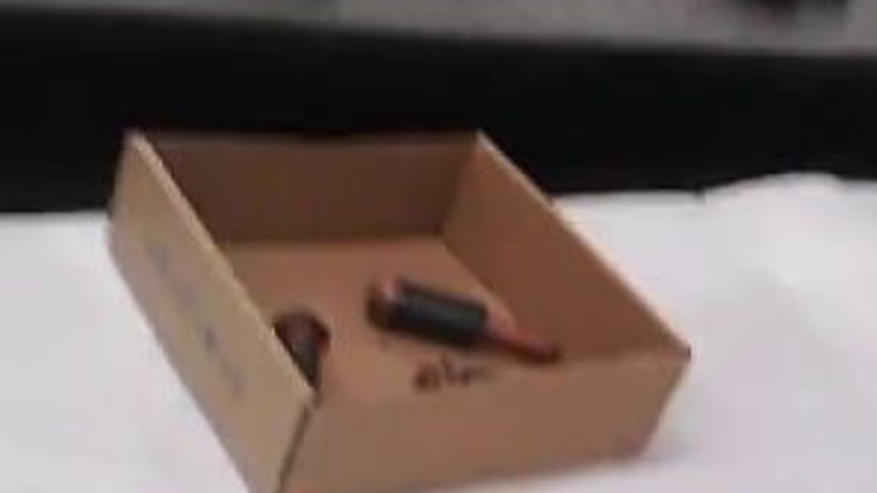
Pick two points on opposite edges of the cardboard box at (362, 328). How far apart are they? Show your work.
Real span ≈ 17.5 cm
Opposite edges: (153, 327), (670, 331)
Apparent span = √((670 - 153)² + (331 - 327)²) = 517 px
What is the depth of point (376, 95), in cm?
64.6
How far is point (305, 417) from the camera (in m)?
0.41
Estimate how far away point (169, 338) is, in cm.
48.1
